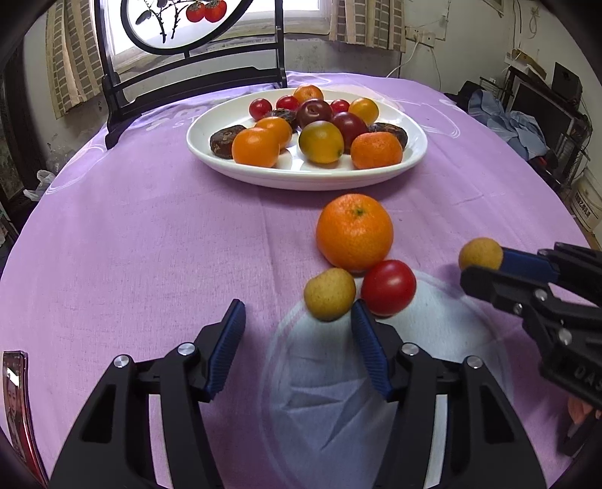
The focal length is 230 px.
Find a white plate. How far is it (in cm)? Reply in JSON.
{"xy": [293, 172], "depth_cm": 14.0}
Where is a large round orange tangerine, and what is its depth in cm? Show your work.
Location: (354, 230)
Edge pixels: (333, 200), (374, 264)
Size in pixels = √((374 − 333)² + (264 − 200)²) = 76 px
Real size ≈ 4.1 cm
Depth = focal length × real size / size in pixels = 230 × 4.1 / 76 = 12.4 cm
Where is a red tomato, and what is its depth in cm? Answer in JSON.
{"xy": [389, 284], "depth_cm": 10.5}
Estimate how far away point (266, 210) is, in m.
0.170
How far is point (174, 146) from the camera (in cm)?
24.4
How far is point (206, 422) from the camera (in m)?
0.084
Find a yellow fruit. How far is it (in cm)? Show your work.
Location: (329, 294)
Edge pixels: (307, 308), (354, 282)
Size in pixels = √((354 − 307)² + (308 − 282)²) = 54 px
Real size ≈ 2.7 cm
Depth = focal length × real size / size in pixels = 230 × 2.7 / 54 = 11.5 cm
